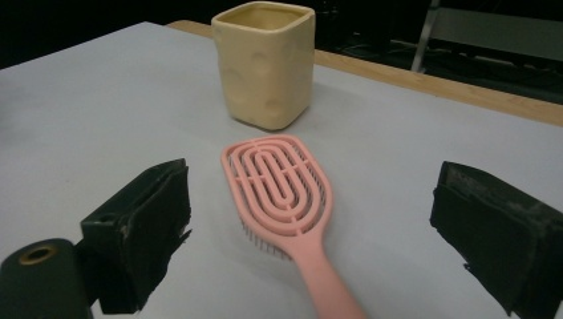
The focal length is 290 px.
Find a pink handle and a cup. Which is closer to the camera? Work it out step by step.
Pink handle: at (336, 306), depth: about 16.0 cm
Cup: at (270, 93), depth: about 28.1 cm
Compare the depths: 16.0 < 28.1
Closer to the camera: pink handle
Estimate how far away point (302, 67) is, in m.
0.292
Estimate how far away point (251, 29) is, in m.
0.247
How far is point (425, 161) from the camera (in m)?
0.280
